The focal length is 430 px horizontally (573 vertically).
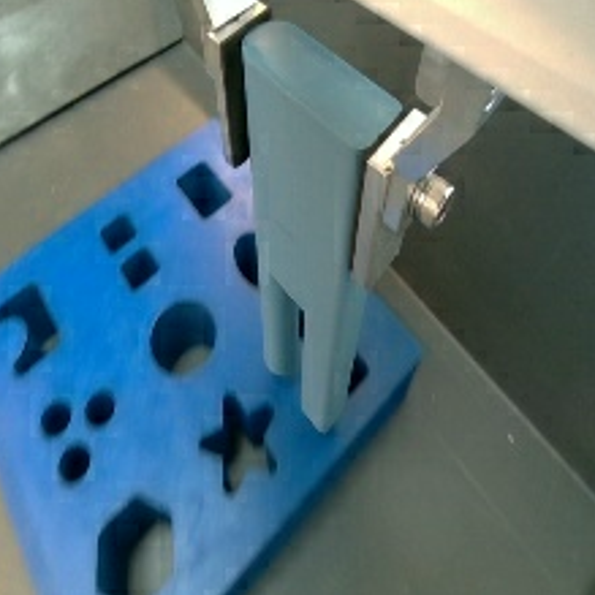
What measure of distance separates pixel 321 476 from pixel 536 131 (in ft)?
0.62

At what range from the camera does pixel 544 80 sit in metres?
0.07

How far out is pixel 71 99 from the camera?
17.41 inches

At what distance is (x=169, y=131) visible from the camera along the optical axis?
1.408ft

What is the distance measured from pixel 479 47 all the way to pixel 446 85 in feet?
0.06

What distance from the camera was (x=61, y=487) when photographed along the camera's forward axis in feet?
0.77

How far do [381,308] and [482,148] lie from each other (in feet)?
0.33

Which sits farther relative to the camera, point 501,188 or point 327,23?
point 327,23

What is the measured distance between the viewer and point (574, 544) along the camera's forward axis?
273mm

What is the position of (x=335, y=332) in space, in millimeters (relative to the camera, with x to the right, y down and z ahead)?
(14, 10, 159)

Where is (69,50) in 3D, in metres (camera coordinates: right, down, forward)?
(-0.246, -0.200, 0.441)

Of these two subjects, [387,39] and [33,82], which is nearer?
[387,39]

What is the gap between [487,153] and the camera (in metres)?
0.27

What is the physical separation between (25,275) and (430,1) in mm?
310

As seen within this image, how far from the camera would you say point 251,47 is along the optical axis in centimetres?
12.2

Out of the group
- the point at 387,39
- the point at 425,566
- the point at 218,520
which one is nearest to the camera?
the point at 218,520

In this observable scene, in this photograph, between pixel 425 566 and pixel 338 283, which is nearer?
pixel 338 283

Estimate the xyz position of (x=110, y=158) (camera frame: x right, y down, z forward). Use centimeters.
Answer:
(-18.7, -10.3, 41.2)

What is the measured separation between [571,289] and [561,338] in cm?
2.7

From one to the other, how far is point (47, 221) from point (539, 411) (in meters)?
0.42

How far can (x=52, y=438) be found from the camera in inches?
9.66

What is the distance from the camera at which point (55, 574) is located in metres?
0.21

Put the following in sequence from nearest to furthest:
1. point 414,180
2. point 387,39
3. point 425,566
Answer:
point 414,180
point 425,566
point 387,39
